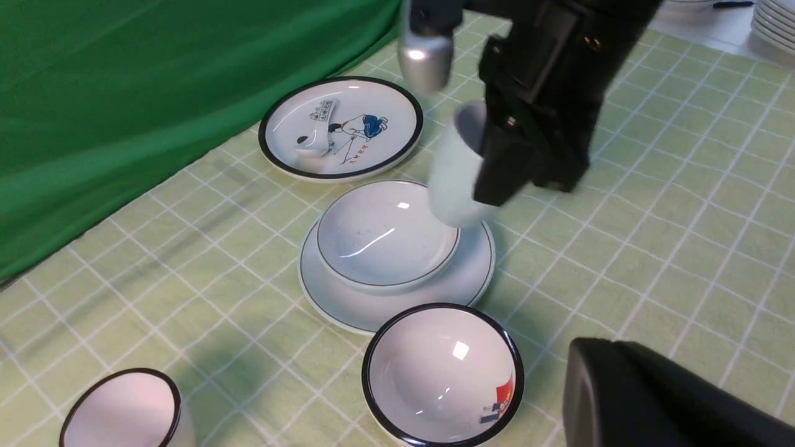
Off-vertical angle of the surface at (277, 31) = 5 degrees
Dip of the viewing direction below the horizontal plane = 47 degrees
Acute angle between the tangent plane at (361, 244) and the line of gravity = 81 degrees
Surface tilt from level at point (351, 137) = 1 degree
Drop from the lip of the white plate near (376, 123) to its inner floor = 1.7 cm
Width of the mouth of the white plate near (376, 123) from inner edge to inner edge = 17.5 cm
